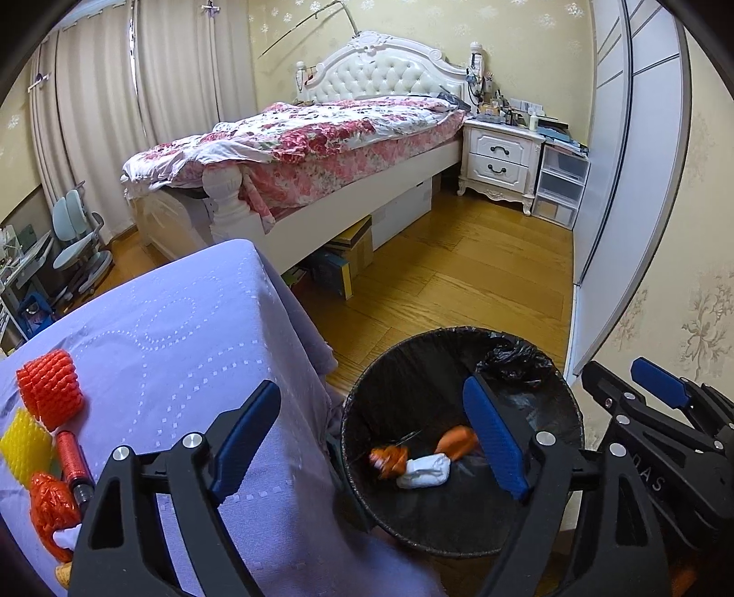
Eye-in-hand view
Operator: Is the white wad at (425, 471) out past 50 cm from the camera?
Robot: no
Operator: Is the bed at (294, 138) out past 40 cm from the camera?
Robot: yes
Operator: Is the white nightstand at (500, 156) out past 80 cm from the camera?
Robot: yes
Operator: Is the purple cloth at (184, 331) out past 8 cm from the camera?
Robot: yes
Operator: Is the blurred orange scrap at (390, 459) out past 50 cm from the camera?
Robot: no
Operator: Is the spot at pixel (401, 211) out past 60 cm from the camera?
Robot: yes
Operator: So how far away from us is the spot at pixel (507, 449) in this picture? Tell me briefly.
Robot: Depth: 7.1 cm.
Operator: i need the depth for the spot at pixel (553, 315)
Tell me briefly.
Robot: I'd estimate 95.5 cm.
